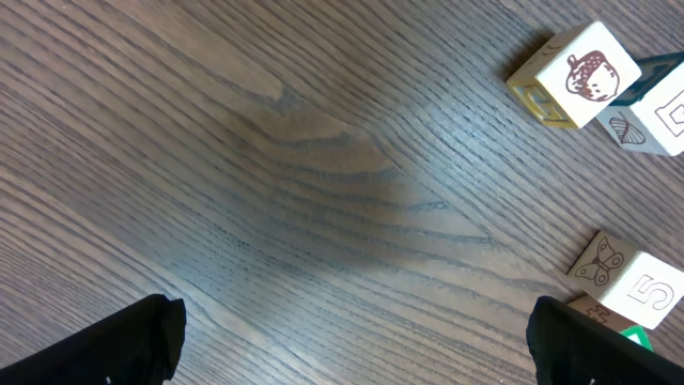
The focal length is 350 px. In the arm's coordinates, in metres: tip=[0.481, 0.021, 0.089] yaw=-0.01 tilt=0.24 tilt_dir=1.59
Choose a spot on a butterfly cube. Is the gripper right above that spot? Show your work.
Butterfly cube: pixel (633, 282)
Spot straight below the gripper: (343, 219)
Gap right in the image ≈ 0.134 m
Gap up in the image ≈ -0.020 m
Image right, in the arm's axes = (cos(yaw), sin(yaw)) = (cos(-0.01), sin(-0.01)) = (1.000, -0.010)
Image up, in the arm's axes = (-sin(yaw), cos(yaw)) = (0.010, 1.000)
Move = gap right · image right + gap up · image up = 0.134 · (1.000, -0.010) + (-0.020) · (0.010, 1.000) = (0.134, -0.021) m
New position = tip + move = (0.481, 0.021) + (0.134, -0.021) = (0.615, 0.000) m
Length of the move = √(0.134² + (-0.021)²) = 0.136 m
Lined up (within 0.02 m)? 0.136 ≥ 0.02, so no
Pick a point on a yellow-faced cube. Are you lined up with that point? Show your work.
Yellow-faced cube: pixel (580, 71)
Spot straight below the gripper: (343, 219)
Gap right in the image ≈ 0.094 m
Gap up in the image ≈ 0.073 m
Image right, in the arm's axes = (cos(yaw), sin(yaw)) = (cos(-0.01), sin(-0.01)) = (1.000, -0.010)
Image up, in the arm's axes = (-sin(yaw), cos(yaw)) = (0.010, 1.000)
Move = gap right · image right + gap up · image up = 0.094 · (1.000, -0.010) + 0.073 · (0.010, 1.000) = (0.095, 0.072) m
New position = tip + move = (0.481, 0.021) + (0.095, 0.072) = (0.576, 0.093) m
Length of the move = √(0.095² + 0.072²) = 0.119 m
Lined up (within 0.02 m)? 0.119 ≥ 0.02, so no
